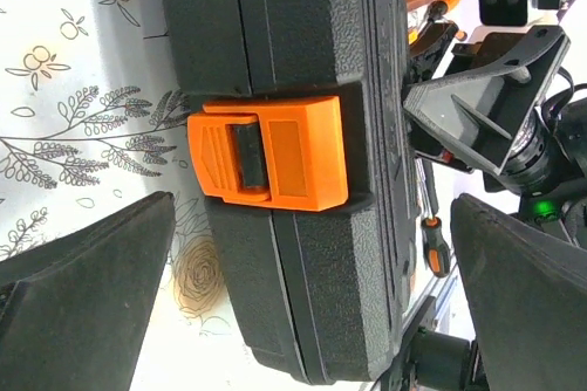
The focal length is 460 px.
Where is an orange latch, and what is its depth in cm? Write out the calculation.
Pixel: (265, 153)
Opposite edges: (265, 101), (270, 208)
Apparent size = sqrt((270 - 265)^2 + (208 - 101)^2) = 107 px
Actual size: about 3.7 cm
Depth = focal length * actual size / apparent size = 460 * 3.7 / 107 = 15.9 cm
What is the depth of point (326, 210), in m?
0.155
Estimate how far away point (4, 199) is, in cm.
13.1
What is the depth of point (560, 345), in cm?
8.3
